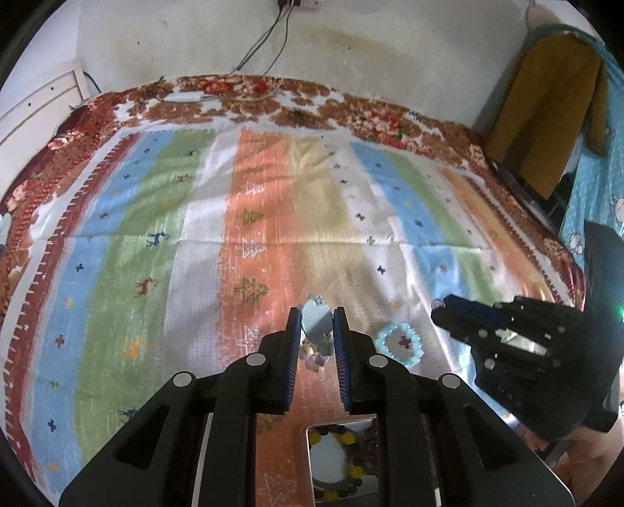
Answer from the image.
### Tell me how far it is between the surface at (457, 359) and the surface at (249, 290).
Roughly 12.2 in.

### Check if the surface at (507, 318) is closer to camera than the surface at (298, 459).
Yes.

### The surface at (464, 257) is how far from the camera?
Roughly 17.6 in.

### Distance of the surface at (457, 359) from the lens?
Roughly 11.2 in.

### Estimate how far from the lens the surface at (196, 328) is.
Roughly 9.2 in.

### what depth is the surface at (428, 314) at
Roughly 12.9 in.

